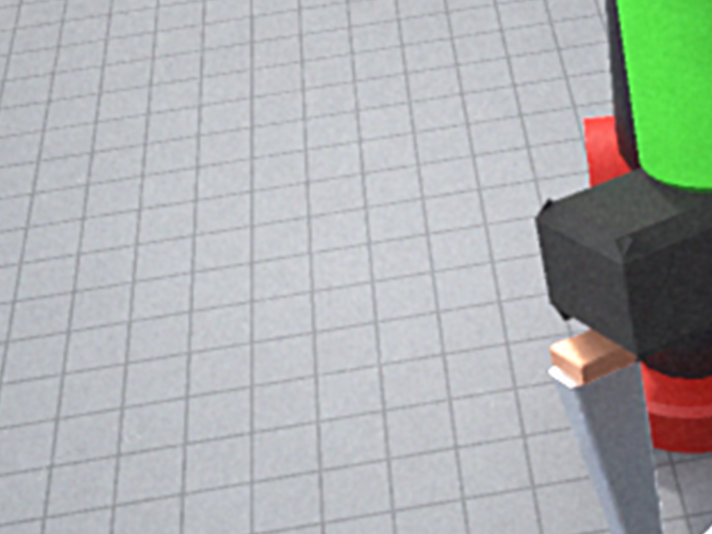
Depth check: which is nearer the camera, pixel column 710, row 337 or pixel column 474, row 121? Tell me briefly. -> Pixel column 710, row 337, I think.
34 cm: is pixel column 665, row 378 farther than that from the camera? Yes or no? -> Yes
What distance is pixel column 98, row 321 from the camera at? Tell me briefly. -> Looks like 95.9 cm.
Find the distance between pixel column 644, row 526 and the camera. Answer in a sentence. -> The depth is 41.9 cm.
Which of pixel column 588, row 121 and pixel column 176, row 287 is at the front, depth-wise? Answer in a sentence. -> Pixel column 588, row 121 is nearer.
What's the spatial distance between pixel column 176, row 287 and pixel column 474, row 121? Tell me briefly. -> Somewhere around 23.5 cm.
